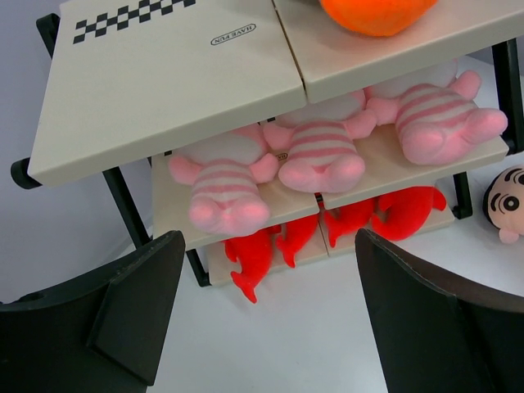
If the camera faces along -z, as in OpenGL, which would have the smaller z coordinate, the orange-shorted doll or the pale pink plush animal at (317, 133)? -> The pale pink plush animal.
Moving the center of a region of interest from the checkered strip over to the pale pink plush animal, is the horizontal move to the right or left? -> Right.
Which of right or left would make the claim 'the pale pink plush animal isn't on the gripper's ___' a lie, judging by the camera view? -> Right.
If every pixel's y were replaced by height minus y, which side would the checkered strip land on, left or right? -> Left.
If I poke the orange-shorted doll on its right side, will it slide toward the centre of the photo? -> Yes.
In a camera coordinate system whose z axis points into the scene, would the pale pink plush animal sit at a higher z than the orange-shorted doll? -> Yes.
